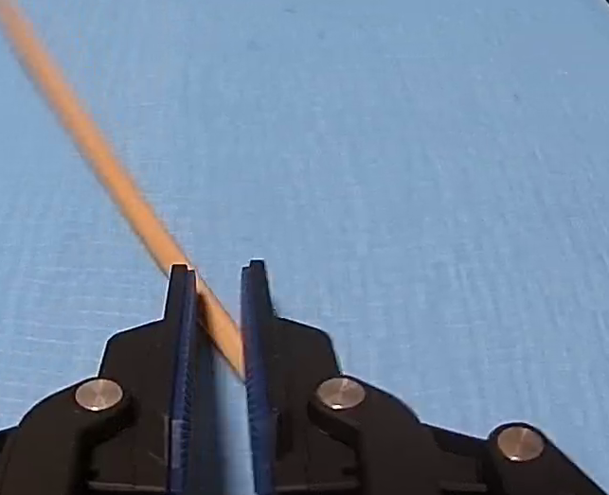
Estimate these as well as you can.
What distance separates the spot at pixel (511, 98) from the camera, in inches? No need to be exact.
Its depth is about 7 inches.
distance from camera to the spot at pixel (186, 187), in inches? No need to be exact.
About 6 inches.
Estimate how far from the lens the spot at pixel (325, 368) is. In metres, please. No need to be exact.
Estimated at 0.10 metres.
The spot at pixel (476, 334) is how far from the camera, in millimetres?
138 millimetres.
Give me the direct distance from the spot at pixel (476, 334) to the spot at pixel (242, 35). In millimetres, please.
My estimate is 133 millimetres.
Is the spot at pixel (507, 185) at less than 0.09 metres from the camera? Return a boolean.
False
